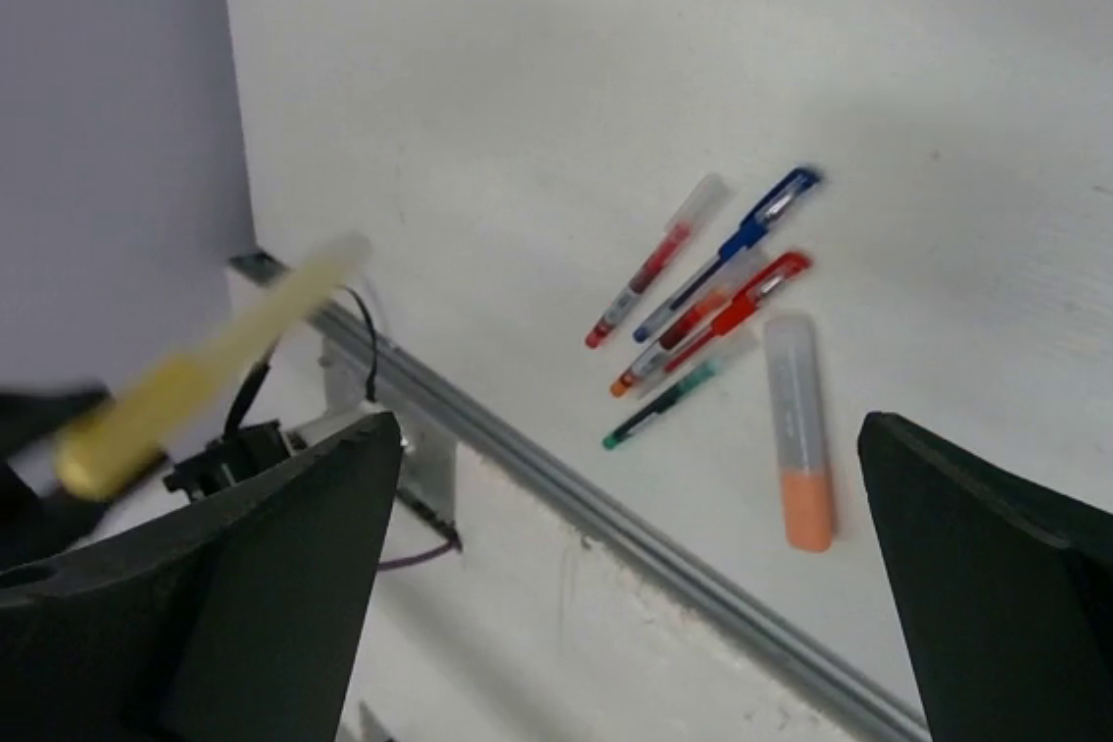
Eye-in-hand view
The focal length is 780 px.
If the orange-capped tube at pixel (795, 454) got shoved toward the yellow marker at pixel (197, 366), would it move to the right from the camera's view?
no
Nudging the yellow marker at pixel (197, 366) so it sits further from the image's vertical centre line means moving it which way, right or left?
left
